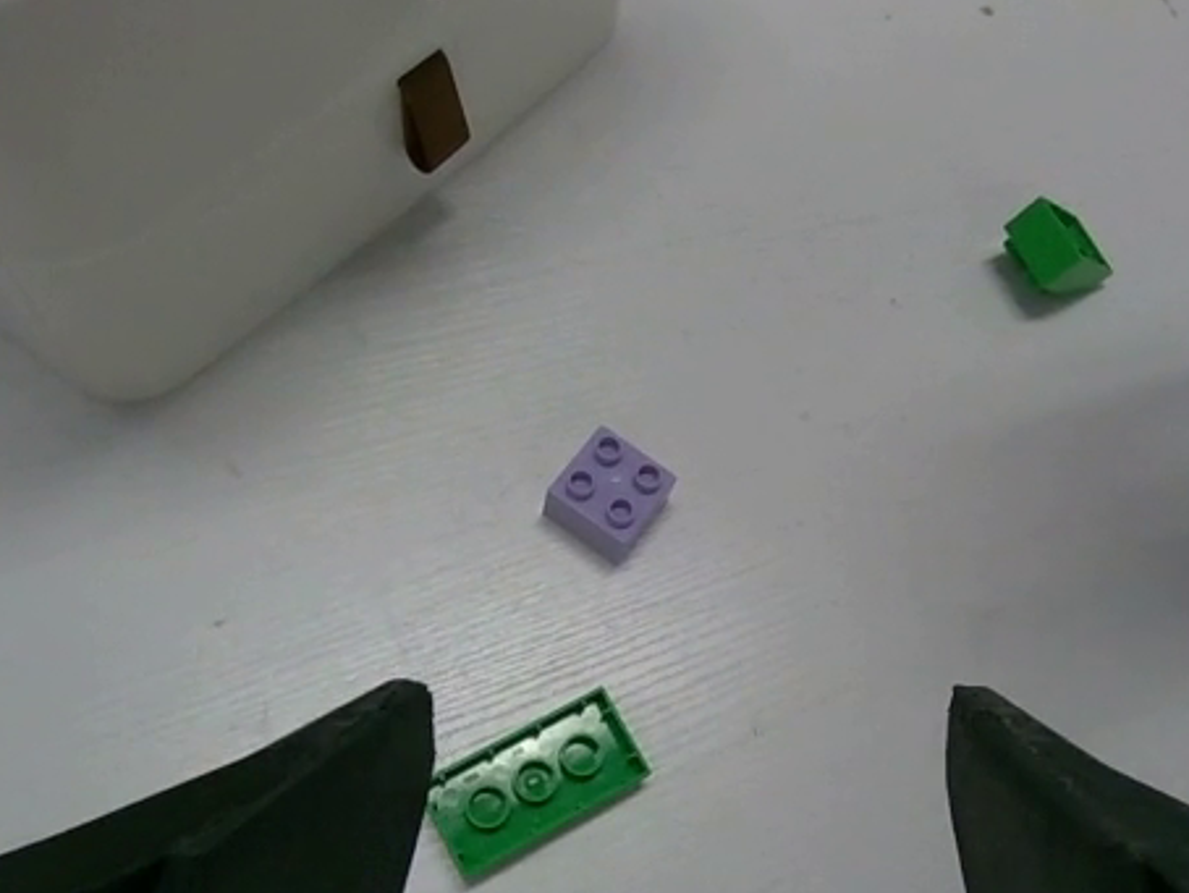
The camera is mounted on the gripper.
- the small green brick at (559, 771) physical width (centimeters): 3.2
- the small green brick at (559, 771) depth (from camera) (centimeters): 31.7
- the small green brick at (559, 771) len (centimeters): 6.4
